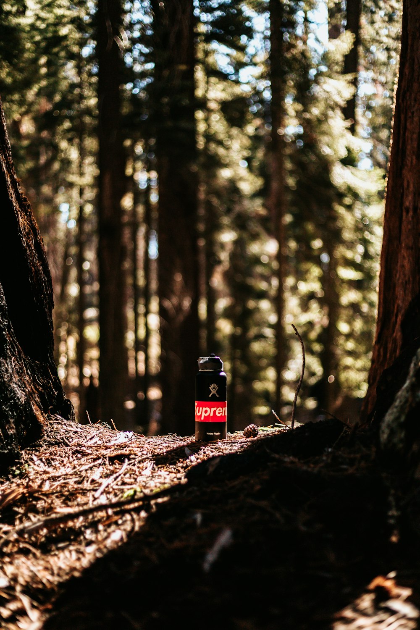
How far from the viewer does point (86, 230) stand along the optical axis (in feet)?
60.8

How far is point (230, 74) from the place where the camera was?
12.4 m

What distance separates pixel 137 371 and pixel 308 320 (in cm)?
863

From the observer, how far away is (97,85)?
10.1m

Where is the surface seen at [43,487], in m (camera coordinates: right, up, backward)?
(-1.08, -1.12, -2.95)

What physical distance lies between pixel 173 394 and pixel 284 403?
29.5 feet

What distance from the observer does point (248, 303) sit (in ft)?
70.9

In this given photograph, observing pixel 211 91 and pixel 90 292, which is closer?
pixel 211 91

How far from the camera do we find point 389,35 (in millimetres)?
6891

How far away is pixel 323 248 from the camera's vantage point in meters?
15.0

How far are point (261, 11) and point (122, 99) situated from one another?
3.96 metres

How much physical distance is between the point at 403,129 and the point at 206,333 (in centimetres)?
1777

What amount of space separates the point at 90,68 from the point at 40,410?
10.3 meters

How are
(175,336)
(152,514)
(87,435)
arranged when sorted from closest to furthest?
(152,514), (87,435), (175,336)

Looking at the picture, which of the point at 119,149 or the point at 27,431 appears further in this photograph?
the point at 119,149

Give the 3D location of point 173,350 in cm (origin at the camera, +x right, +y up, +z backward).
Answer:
(-99, -96, -1238)

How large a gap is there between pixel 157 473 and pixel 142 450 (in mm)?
514

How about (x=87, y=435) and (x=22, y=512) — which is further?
(x=87, y=435)

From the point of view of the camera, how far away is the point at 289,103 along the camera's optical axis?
12.3m

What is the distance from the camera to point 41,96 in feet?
40.0

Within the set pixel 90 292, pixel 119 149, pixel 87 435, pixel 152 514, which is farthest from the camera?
pixel 90 292

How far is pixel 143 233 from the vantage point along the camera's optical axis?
76.5 ft

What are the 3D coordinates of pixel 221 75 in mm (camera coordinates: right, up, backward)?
(326, 6522, -12375)
